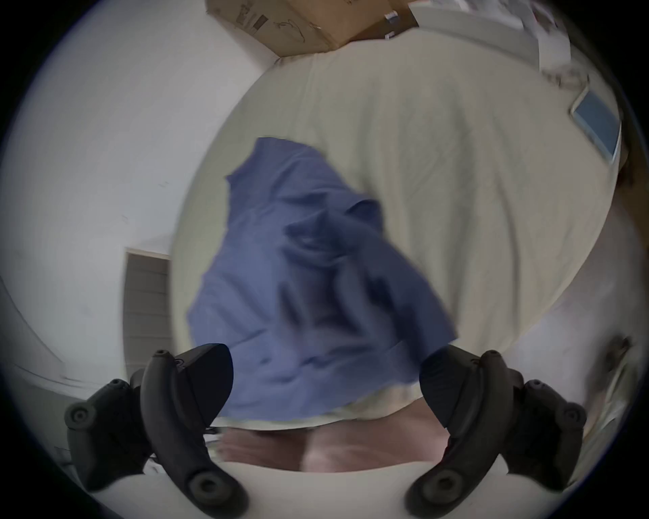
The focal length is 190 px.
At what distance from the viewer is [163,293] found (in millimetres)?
963

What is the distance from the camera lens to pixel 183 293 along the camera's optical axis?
1.991ft

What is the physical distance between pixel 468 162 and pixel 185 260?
83.7 cm

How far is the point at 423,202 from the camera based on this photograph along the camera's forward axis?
0.149 metres

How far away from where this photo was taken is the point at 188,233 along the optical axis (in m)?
0.651

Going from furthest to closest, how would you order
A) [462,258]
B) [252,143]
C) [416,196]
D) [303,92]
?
1. [252,143]
2. [303,92]
3. [416,196]
4. [462,258]

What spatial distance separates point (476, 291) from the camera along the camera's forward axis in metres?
0.115

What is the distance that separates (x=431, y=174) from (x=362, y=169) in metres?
0.075

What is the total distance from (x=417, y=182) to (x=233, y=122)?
2.642 feet

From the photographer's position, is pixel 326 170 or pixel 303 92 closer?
pixel 326 170

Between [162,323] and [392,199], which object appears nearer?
[392,199]

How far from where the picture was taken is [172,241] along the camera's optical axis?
1037 millimetres

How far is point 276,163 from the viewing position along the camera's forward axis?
0.823 ft

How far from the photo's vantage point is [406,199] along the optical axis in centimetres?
15.9

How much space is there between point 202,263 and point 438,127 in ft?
1.862

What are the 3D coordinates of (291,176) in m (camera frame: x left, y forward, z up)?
(0.040, 0.218, 0.102)

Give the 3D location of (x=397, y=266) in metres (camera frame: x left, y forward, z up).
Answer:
(-0.053, 0.133, -0.005)

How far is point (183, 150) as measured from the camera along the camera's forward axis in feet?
2.450

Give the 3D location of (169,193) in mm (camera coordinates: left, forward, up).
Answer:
(948, 879, 404)

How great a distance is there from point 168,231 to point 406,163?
4.873 ft

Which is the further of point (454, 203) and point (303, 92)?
point (303, 92)

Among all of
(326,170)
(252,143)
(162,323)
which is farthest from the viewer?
(162,323)

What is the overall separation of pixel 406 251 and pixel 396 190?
6.0 centimetres
